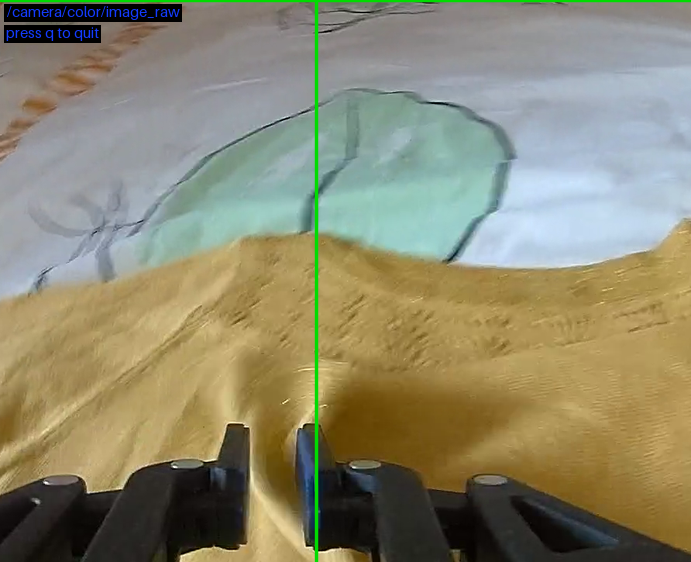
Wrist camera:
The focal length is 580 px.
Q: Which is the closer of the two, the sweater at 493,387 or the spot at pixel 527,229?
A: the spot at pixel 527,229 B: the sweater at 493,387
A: B
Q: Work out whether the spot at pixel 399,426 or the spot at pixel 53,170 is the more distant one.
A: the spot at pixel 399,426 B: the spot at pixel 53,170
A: B
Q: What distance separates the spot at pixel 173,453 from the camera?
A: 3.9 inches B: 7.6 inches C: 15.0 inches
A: B
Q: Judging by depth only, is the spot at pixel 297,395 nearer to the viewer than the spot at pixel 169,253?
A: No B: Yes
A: B
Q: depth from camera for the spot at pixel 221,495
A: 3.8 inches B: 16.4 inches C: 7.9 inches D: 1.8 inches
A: A
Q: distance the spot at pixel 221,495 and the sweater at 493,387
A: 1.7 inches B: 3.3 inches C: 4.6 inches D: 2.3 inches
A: C
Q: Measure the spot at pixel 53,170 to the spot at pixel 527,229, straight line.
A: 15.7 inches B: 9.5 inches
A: A
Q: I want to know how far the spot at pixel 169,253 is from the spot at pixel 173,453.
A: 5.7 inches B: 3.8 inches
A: A
